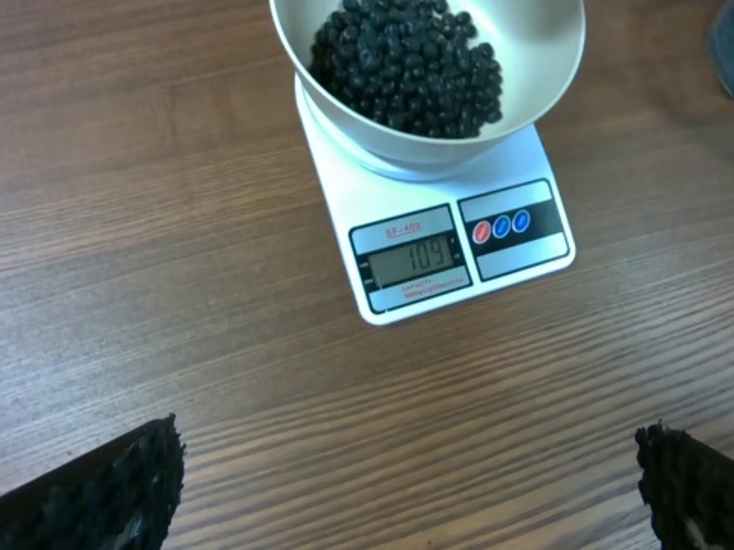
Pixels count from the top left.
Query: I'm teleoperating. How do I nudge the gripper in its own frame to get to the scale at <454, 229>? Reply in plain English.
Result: Measured from the fingertips in the end effector's frame, the scale at <454, 229> lies 2.0 centimetres right, 4.2 centimetres down and 22.9 centimetres forward.
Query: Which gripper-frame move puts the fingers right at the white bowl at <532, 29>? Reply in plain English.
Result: I'd say 6.8 centimetres right, 7.5 centimetres up and 27.3 centimetres forward.
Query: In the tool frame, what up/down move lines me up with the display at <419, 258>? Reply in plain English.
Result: The up/down offset of the display at <419, 258> from the tool axis, in the gripper's own frame, is 5.6 centimetres down.
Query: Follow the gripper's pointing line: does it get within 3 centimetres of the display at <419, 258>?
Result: Nope
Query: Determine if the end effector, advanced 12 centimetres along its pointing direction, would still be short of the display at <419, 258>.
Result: Yep
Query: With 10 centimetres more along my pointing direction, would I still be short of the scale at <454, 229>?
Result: Yep
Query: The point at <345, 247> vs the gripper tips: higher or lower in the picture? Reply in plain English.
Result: In the picture, the point at <345, 247> appears higher than the gripper tips.
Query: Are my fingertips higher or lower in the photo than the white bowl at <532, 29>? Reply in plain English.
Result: The fingertips are lower in the photo.
